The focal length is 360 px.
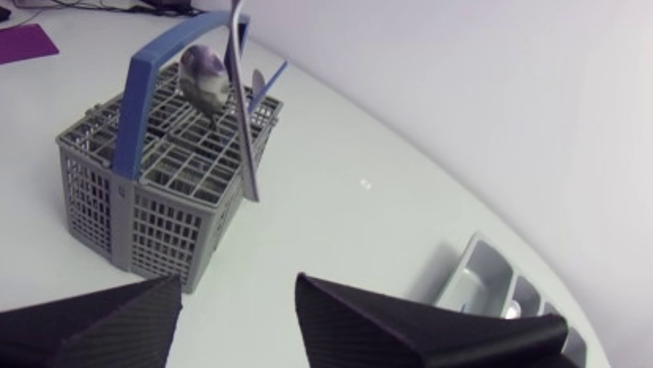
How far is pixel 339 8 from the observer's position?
2.650 ft

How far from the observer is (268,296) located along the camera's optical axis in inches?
13.50

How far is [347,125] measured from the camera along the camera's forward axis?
739 mm

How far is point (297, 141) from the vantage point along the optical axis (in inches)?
23.80

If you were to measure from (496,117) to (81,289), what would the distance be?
75.2 cm

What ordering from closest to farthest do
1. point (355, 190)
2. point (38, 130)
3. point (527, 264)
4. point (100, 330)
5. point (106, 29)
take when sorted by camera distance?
1. point (100, 330)
2. point (38, 130)
3. point (355, 190)
4. point (527, 264)
5. point (106, 29)

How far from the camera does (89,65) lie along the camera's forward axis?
0.551 metres

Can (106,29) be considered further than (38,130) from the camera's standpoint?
Yes

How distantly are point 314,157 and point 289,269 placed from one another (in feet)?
0.809

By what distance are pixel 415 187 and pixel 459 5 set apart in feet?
1.283

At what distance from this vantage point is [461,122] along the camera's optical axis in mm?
731

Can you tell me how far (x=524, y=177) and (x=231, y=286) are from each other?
630 mm

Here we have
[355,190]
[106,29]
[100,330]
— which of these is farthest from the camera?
[106,29]

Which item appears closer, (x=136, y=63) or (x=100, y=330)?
(x=100, y=330)

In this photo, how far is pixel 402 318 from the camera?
7.6 cm

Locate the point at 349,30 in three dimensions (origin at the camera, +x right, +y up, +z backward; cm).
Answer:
(6.9, 36.6, -81.4)

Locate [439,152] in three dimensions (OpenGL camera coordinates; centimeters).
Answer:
(25.6, 7.0, -77.9)

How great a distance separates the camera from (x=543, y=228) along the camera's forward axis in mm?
672

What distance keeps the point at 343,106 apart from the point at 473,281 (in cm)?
48.5

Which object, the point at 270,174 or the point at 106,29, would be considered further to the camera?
the point at 106,29

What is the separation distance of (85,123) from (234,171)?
13.5 centimetres

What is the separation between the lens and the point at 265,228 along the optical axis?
1.366 ft

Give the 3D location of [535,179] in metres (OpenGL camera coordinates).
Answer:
(0.445, 0.011, -0.663)
